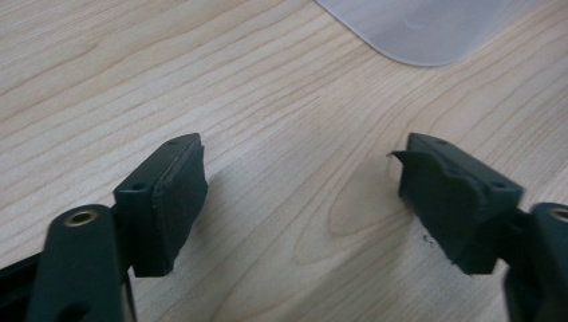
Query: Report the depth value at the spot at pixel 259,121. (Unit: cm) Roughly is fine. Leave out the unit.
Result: 12
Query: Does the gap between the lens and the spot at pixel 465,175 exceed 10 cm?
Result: No
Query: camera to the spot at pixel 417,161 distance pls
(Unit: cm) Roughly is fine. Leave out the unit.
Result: 9
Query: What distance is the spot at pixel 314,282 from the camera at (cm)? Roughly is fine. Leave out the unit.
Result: 9
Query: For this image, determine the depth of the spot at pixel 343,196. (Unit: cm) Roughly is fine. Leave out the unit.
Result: 10
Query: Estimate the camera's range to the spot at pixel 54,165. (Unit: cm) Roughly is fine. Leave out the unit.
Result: 11
